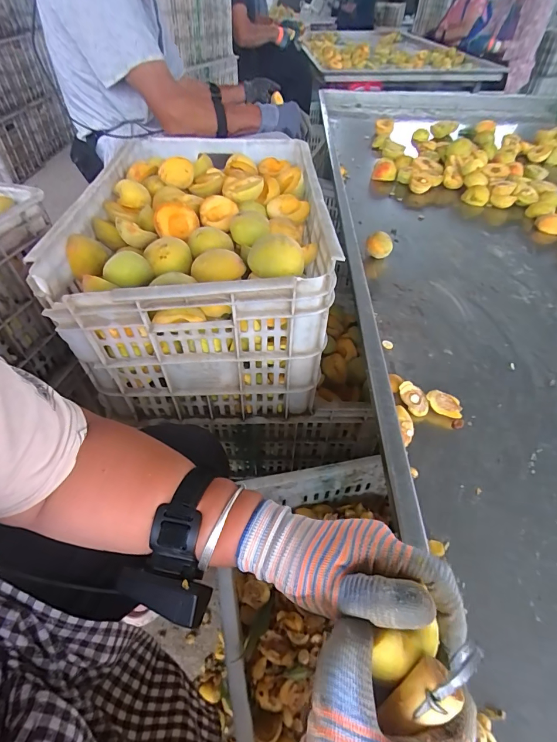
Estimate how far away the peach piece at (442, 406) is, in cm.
45.8
